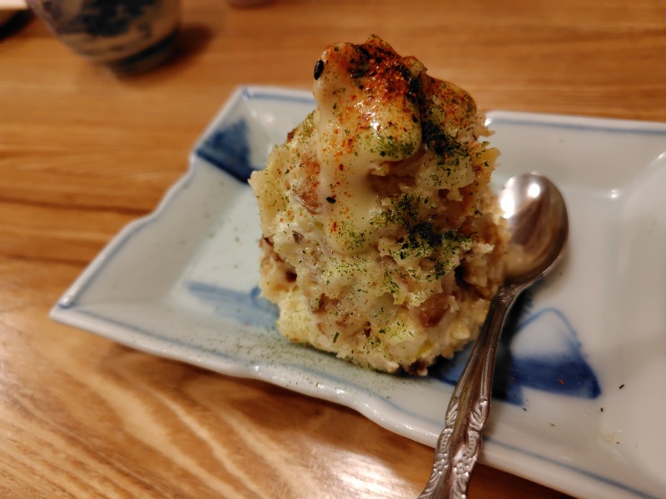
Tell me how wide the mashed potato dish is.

Somewhere near 6.0 centimeters.

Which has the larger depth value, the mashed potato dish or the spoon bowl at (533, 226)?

The spoon bowl is further.

